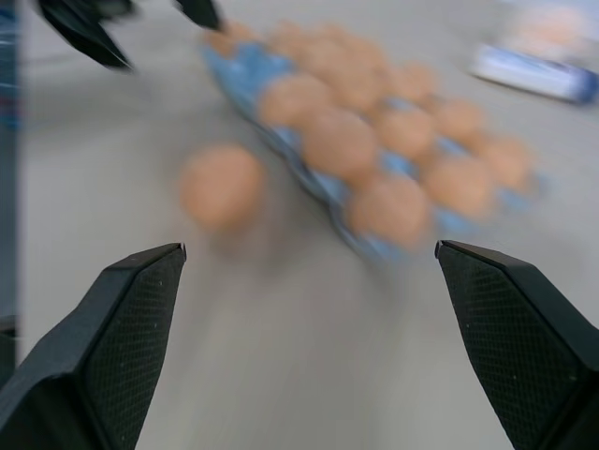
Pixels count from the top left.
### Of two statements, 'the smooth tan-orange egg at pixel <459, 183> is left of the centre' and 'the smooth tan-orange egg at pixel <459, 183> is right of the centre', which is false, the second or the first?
the first

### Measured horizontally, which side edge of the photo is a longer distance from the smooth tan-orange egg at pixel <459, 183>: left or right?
left

